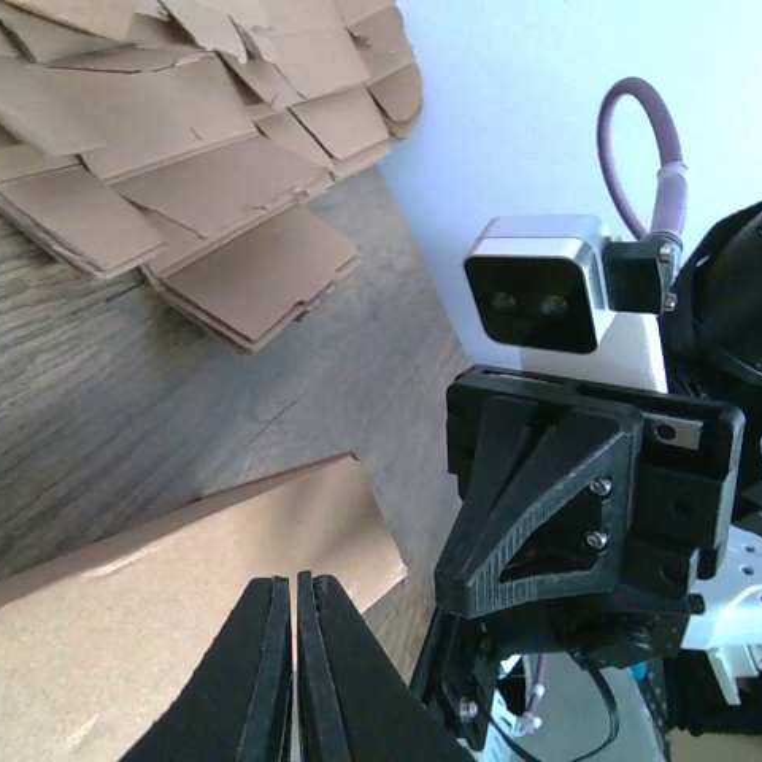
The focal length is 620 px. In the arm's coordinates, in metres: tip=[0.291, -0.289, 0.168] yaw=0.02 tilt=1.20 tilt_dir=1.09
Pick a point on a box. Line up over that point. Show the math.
Box: at (56, 662)
Going straight down, the gripper lands at: (56, 648)
Offset right in the image ≈ 0.001 m
Offset up in the image ≈ -0.002 m
Image right, in the arm's axes = (cos(yaw), sin(yaw)) = (cos(0.02), sin(0.02)) = (1.000, 0.020)
Image up, in the arm's axes = (-sin(yaw), cos(yaw)) = (-0.020, 1.000)
Move = offset right × image right + offset up × image up = 0.001 × (1.000, 0.020) + (-0.002) × (-0.020, 1.000) = (0.001, -0.002) m
New position = tip + move = (0.291, -0.289) + (0.001, -0.002) = (0.292, -0.291) m
Length of the move = √(0.001² + (-0.002)²) = 0.002 m
Already lined up (within 0.02 m)? 0.002 < 0.02, so yes
